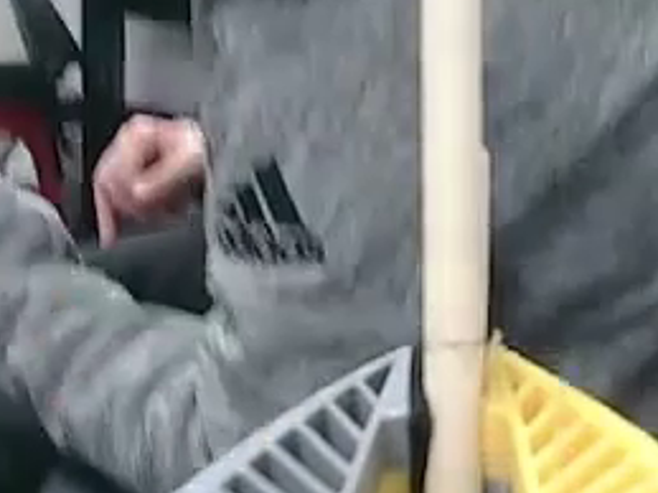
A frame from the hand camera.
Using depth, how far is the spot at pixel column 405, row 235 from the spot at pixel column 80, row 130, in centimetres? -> around 117.1 cm
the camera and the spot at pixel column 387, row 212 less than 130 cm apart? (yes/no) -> yes
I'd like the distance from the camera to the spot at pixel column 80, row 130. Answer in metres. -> around 1.675 m
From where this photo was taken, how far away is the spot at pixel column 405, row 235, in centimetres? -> around 57.9 cm
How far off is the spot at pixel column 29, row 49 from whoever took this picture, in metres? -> around 1.427 m
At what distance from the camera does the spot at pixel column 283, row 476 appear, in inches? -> around 4.4 in
